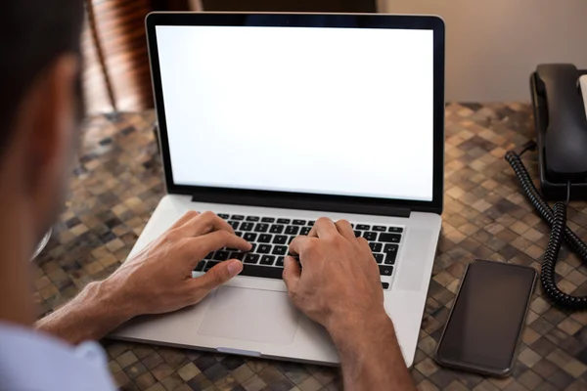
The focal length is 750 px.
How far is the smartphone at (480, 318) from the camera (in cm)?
98.8
